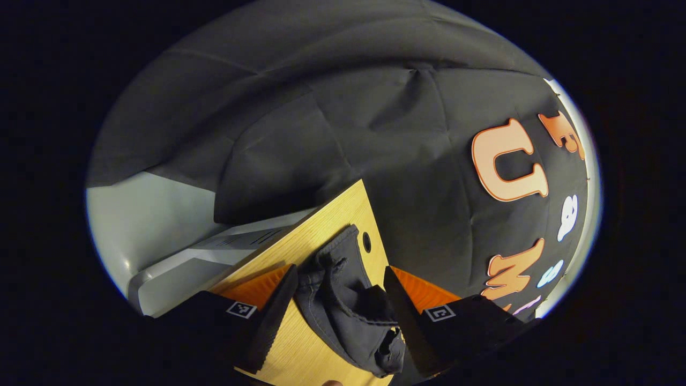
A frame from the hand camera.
Estimate the real-world distance between the spot at pixel (445, 186) and the spot at pixel (346, 237). Measure in cm.
Answer:
48.2 centimetres
Distance to the spot at pixel (390, 183) exceeds distance to the spot at pixel (408, 319) by how much (cm)?
Answer:
55.0 centimetres
Report the point-to-point distance between the spot at pixel (424, 87) and the spot at pixel (390, 183). Measure in cm.
Answer:
43.6 centimetres
If you measured from the camera, would the spot at pixel (346, 237) or the spot at pixel (438, 110) be closer?
Answer:
the spot at pixel (346, 237)
Taking 200 centimetres as the threshold, is the spot at pixel (384, 174) beyond it from the camera?
Answer:
no
